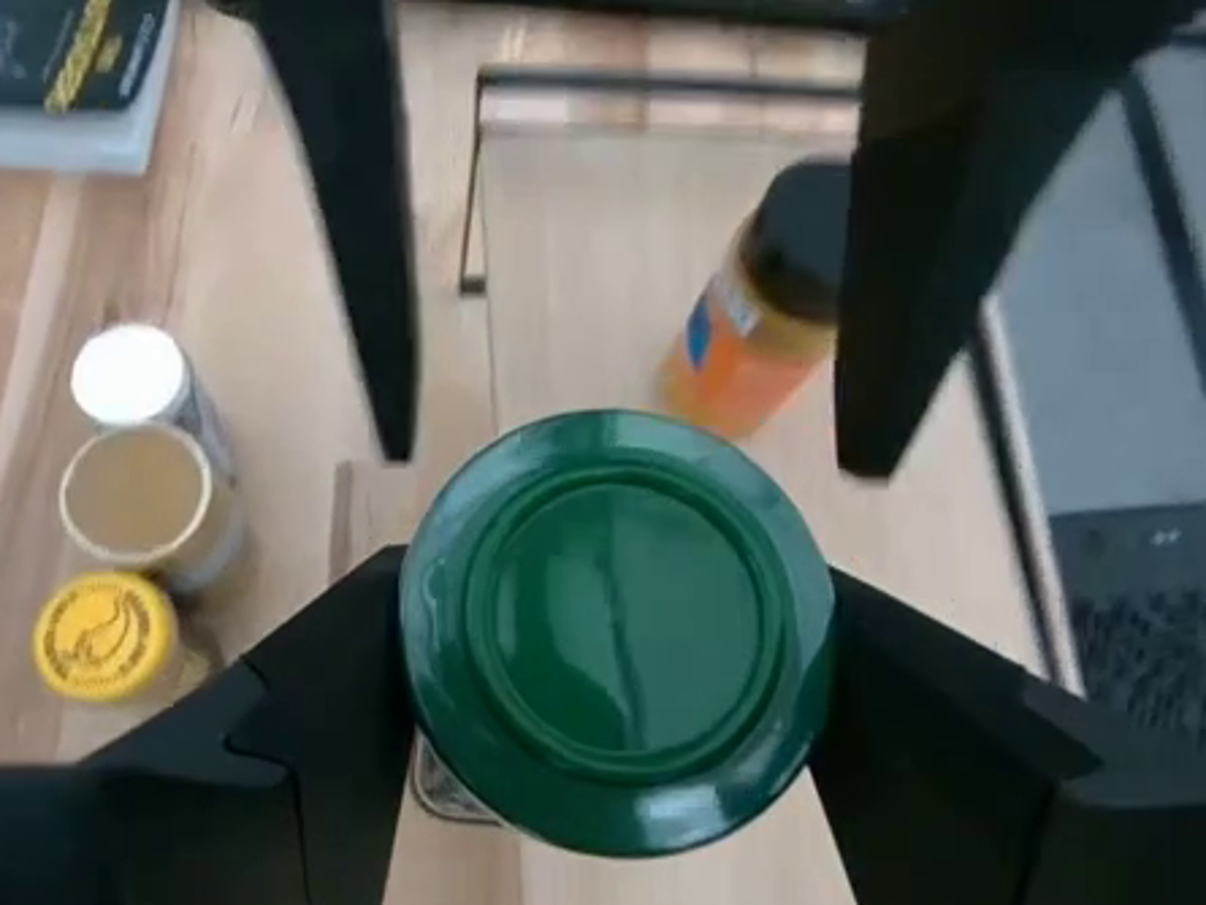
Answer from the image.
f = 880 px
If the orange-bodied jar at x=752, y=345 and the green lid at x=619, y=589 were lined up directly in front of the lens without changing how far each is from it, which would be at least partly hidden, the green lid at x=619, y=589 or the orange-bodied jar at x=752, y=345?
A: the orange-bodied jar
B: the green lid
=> A
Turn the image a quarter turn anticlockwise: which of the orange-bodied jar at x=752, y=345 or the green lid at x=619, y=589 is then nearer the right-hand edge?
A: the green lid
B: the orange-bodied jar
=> A
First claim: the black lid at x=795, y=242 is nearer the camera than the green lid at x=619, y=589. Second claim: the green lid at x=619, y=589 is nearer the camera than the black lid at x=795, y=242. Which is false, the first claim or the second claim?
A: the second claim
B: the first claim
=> B
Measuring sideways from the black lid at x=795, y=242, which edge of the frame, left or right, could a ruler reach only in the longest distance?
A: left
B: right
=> A
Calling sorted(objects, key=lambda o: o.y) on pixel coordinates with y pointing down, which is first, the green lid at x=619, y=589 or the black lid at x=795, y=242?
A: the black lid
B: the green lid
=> A
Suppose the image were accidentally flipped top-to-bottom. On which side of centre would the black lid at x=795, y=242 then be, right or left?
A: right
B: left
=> A
